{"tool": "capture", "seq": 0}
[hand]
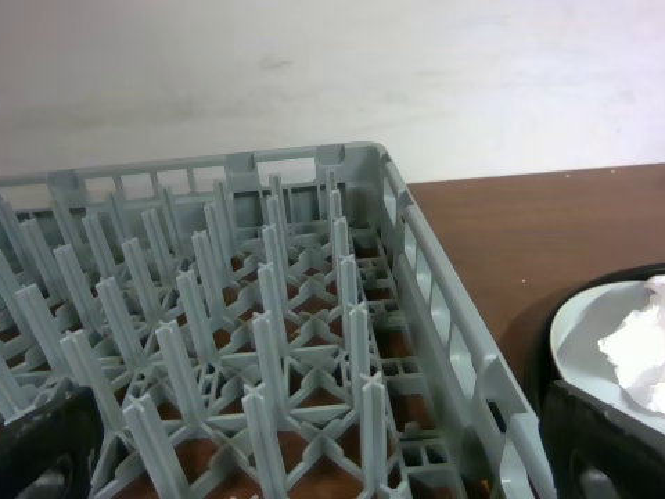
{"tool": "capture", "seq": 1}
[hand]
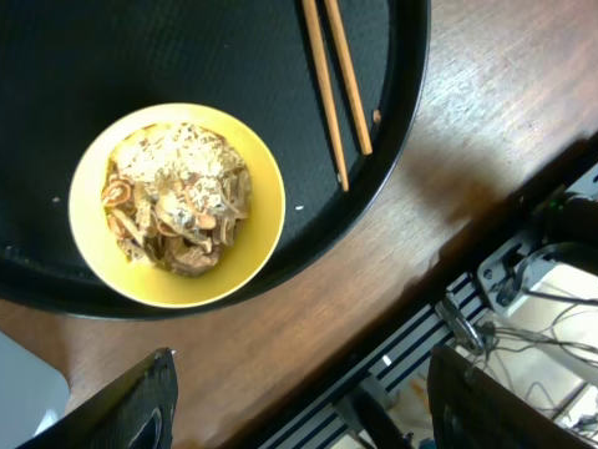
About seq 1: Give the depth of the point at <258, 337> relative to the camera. 33.4cm
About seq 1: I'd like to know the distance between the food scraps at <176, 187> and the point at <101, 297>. 9.1cm
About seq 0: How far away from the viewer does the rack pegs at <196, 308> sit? 32.2cm
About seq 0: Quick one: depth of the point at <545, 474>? 15.7cm
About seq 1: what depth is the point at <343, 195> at 31.8cm
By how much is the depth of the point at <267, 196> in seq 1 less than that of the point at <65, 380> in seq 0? 6.0cm
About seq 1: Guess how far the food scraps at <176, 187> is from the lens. 25.6cm
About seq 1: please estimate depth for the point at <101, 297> 27.1cm
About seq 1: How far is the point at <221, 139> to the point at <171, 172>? 3.8cm
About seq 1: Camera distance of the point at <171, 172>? 25.4cm
